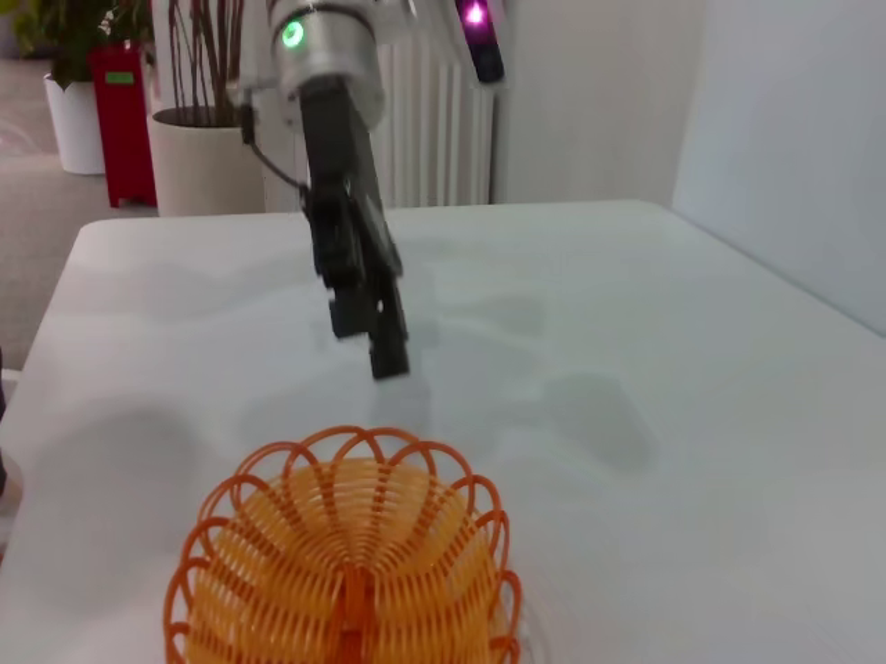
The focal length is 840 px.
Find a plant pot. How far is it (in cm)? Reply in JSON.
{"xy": [72, 107], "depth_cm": 345.2}
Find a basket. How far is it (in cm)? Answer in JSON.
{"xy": [352, 559], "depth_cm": 36.0}
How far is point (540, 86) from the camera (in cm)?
162.9
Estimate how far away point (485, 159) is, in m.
1.96
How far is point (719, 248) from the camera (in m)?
0.79
